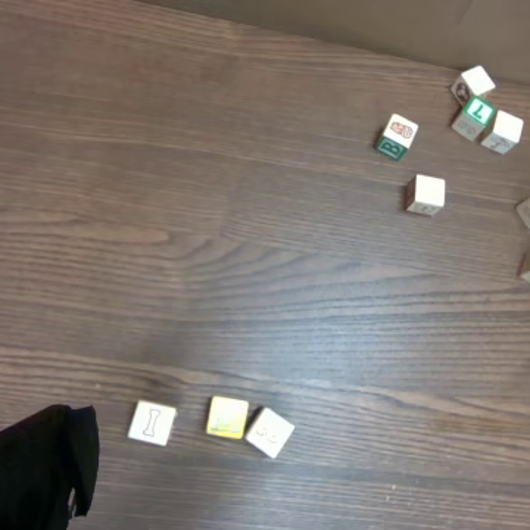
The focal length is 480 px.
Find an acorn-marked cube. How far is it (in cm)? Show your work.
Position in the image: (396, 139)
Edge pixels: (388, 154), (405, 120)
Size in pixels = √((405 - 388)² + (154 - 120)²) = 38 px
True size ≈ 3.8 cm
Depth = focal length × true size / size in pixels = 480 × 3.8 / 38 = 48.0 cm
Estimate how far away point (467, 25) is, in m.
0.504
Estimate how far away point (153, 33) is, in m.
0.503
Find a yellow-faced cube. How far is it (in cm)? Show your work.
Position in the image: (227, 410)
Edge pixels: (223, 437), (231, 399)
Size in pixels = √((231 - 223)² + (437 - 399)²) = 39 px
True size ≈ 3.0 cm
Depth = focal length × true size / size in pixels = 480 × 3.0 / 39 = 36.9 cm
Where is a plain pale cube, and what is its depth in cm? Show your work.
Position in the image: (273, 429)
Edge pixels: (253, 422), (285, 443)
Size in pixels = √((285 - 253)² + (443 - 422)²) = 38 px
True size ≈ 3.1 cm
Depth = focal length × true size / size in pixels = 480 × 3.1 / 38 = 39.2 cm
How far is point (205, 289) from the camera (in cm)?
44.2
